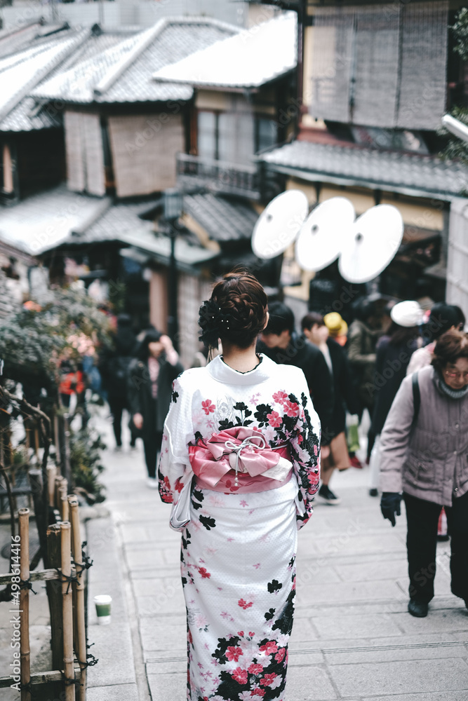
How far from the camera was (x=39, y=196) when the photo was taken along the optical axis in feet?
71.8

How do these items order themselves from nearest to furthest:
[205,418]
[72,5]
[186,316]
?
1. [205,418]
2. [186,316]
3. [72,5]

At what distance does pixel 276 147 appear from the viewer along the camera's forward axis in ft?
46.0

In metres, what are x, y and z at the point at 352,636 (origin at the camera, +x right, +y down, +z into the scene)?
(0.70, 1.69, 4.29)

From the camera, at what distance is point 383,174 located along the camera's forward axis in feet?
35.4

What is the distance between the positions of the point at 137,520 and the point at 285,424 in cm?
384

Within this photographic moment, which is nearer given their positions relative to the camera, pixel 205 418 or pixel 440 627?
pixel 205 418

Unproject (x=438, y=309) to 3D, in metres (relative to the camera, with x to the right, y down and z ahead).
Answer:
(1.62, -0.33, 5.78)

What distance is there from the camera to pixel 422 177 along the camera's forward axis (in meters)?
9.98

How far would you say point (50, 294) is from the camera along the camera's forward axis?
594 cm

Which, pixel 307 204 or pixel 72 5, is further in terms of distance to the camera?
pixel 72 5

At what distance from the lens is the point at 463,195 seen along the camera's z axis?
8023 millimetres

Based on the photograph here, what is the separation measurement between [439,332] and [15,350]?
3215mm

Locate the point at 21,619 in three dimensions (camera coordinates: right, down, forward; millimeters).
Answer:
(-935, 1184, 3207)

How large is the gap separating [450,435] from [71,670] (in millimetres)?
2430

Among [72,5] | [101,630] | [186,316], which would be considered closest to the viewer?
[101,630]

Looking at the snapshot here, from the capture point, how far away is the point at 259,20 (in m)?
20.9

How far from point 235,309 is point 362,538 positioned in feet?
11.2

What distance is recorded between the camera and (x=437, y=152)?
10094 mm

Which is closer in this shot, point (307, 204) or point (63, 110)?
point (307, 204)

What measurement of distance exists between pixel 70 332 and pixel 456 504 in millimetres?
3206

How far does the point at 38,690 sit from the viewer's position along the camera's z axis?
11.5 ft

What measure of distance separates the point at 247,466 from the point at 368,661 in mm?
1688
